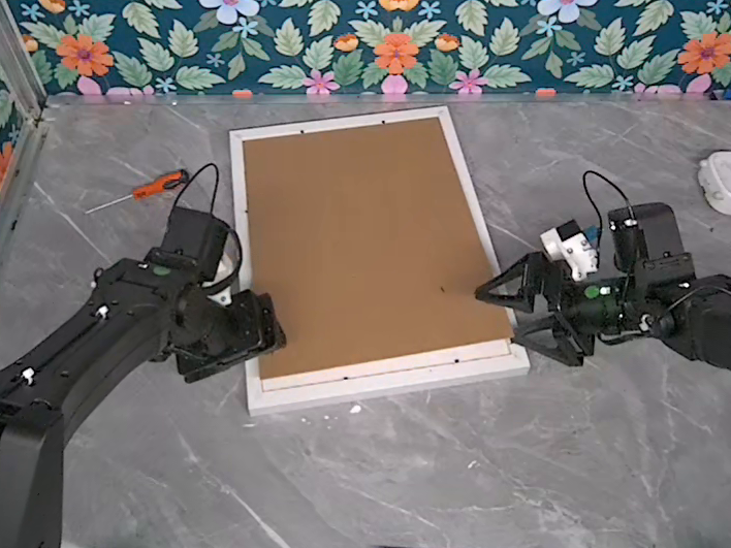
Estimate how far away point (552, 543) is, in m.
0.81
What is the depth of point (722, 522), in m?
0.83
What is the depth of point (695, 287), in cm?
68.9
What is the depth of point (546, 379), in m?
0.93
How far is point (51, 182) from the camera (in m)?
1.12
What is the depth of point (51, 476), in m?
0.46
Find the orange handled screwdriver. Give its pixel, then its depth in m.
(175, 179), 1.094 m
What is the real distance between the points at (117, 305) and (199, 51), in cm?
65.7
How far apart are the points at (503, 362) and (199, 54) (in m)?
0.66
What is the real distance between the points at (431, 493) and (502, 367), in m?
0.17
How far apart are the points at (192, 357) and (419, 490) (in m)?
0.30
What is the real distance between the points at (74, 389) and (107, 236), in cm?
57.8
